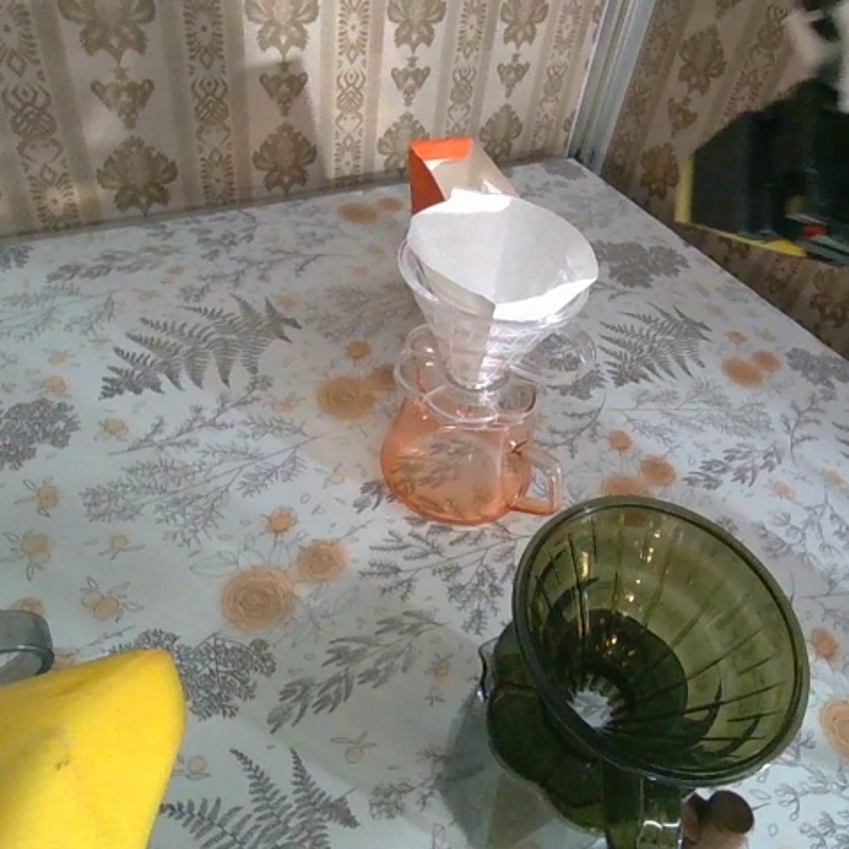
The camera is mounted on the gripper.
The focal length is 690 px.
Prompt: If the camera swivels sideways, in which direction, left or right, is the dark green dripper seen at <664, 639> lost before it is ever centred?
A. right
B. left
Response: B.

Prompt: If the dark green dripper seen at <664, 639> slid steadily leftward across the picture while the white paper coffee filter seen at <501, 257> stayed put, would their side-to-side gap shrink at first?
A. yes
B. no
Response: A.

